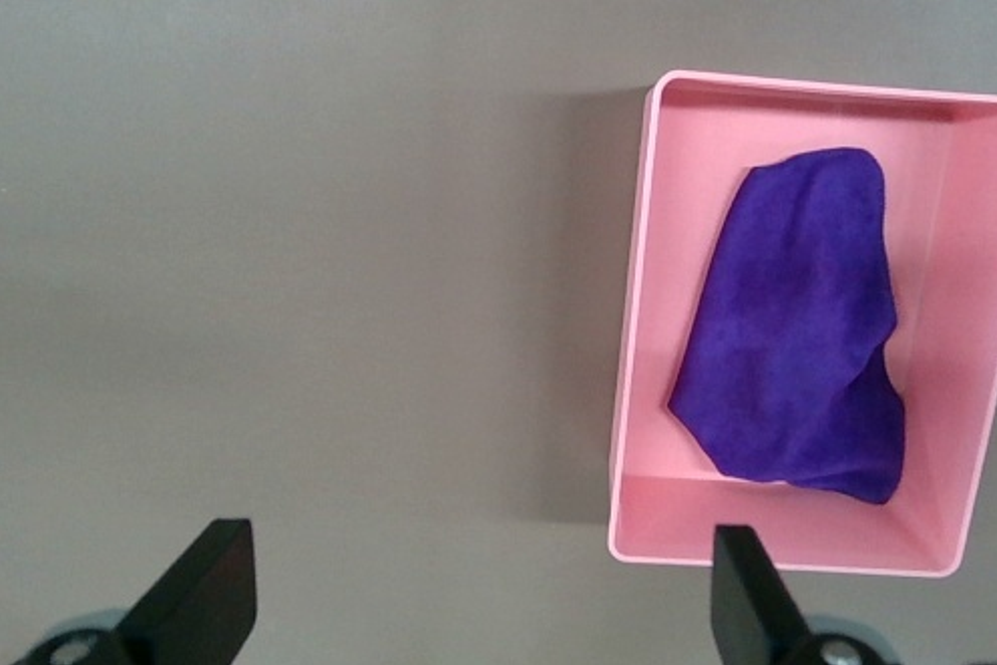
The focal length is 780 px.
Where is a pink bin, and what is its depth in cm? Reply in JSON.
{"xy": [965, 316], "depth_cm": 52.4}
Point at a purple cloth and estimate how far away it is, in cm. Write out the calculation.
Position in the image: (801, 326)
Edges: (785, 159), (785, 483)
Apparent span = 483 − 159 = 324 px
Actual span ≈ 24.3 cm
Distance = focal length × actual span / apparent span = 780 × 24.3 / 324 = 58.5 cm
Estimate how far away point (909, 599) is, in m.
0.65
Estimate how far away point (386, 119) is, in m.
0.55
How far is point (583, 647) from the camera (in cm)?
65.3
